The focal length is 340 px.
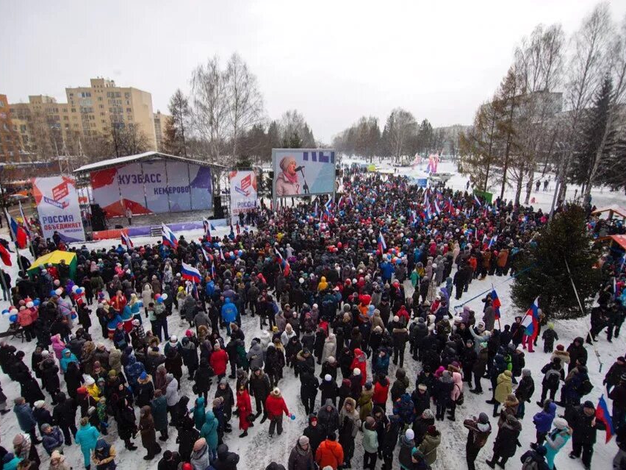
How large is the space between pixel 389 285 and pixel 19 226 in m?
16.6

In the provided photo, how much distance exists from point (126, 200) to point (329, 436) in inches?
953

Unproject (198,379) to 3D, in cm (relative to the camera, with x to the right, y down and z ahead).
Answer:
(-231, 288, 680)

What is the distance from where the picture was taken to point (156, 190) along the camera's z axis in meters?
25.1

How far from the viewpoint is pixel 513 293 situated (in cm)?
1059

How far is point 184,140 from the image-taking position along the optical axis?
1532 inches

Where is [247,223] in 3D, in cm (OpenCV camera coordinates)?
(-431, -77, 2251)

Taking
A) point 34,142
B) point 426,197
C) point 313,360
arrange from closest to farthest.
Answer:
point 313,360
point 426,197
point 34,142

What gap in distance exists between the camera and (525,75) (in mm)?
25628

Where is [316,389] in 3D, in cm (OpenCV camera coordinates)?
(6, 304, 674)

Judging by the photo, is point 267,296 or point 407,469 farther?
point 267,296

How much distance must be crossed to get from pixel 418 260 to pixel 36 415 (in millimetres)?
11938

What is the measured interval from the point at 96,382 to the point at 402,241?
12212 millimetres

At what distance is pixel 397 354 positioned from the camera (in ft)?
28.3

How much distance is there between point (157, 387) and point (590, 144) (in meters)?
36.1

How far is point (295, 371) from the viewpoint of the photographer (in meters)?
8.00

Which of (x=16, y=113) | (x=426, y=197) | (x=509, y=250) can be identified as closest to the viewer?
(x=509, y=250)

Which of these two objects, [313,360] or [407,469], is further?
[313,360]

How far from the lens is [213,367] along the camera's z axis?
7264 millimetres

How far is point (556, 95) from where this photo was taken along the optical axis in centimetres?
2448

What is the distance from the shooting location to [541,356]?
874cm

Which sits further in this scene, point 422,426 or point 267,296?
point 267,296

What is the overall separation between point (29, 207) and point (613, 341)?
4378 cm
